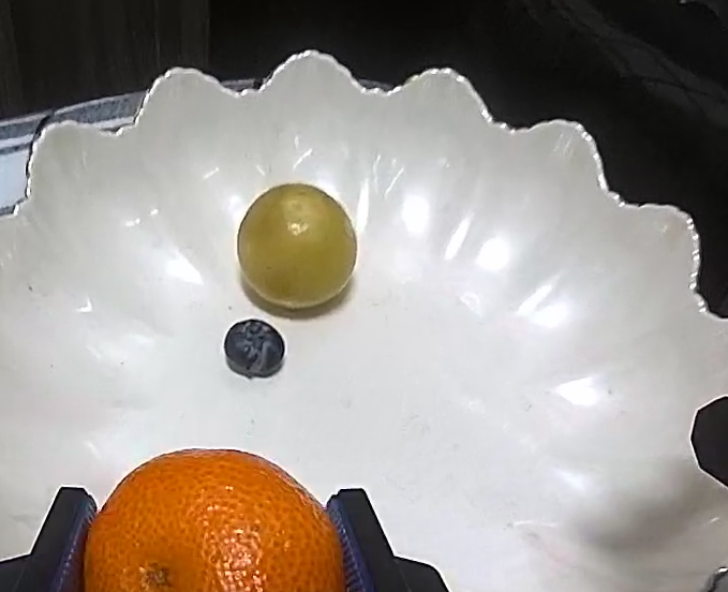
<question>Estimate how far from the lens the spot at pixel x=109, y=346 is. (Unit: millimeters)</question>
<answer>About 237 millimeters</answer>
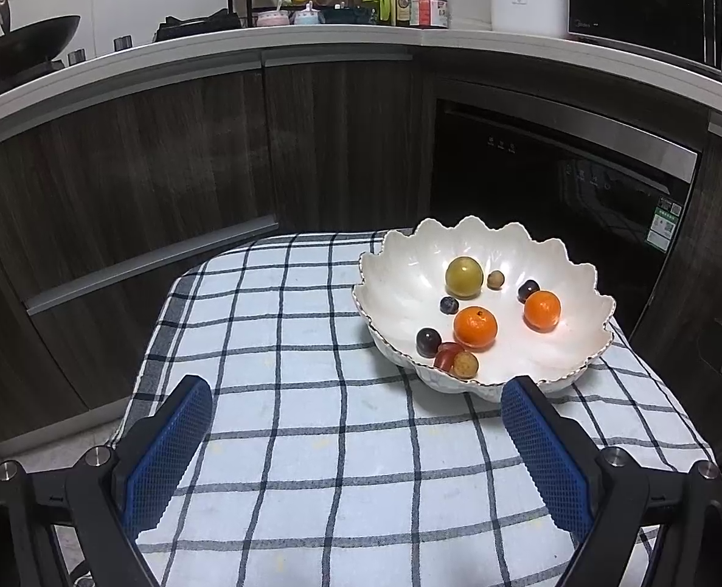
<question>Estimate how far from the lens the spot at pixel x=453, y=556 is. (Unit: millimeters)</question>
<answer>About 219 millimeters</answer>
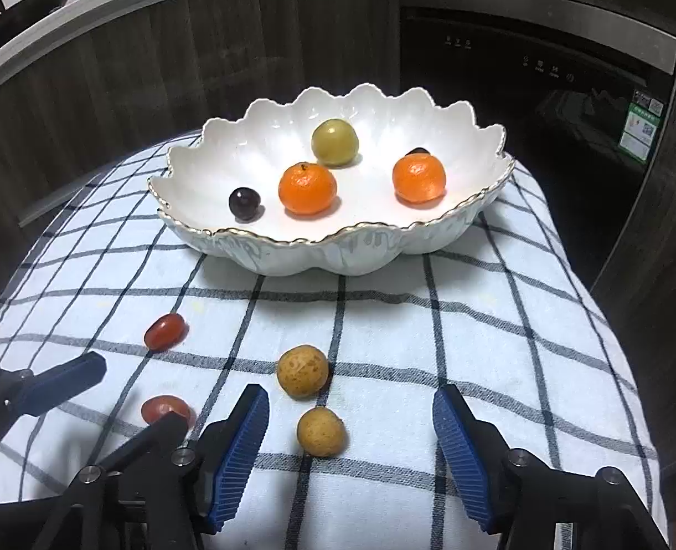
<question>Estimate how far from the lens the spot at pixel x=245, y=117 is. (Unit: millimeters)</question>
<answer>About 342 millimeters</answer>
